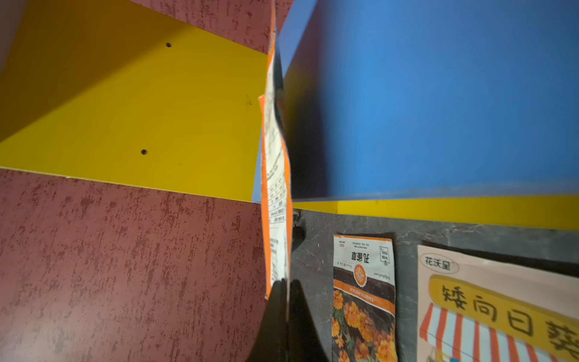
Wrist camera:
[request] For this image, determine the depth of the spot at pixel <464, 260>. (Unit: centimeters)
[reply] ~15.7cm
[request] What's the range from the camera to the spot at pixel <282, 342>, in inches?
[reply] ~2.4in
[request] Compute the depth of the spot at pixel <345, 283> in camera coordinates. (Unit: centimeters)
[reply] ~27.8cm
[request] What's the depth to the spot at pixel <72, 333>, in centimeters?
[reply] ~44.8cm
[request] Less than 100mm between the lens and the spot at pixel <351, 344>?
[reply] no
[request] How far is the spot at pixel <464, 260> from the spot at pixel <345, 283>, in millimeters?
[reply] ~154mm
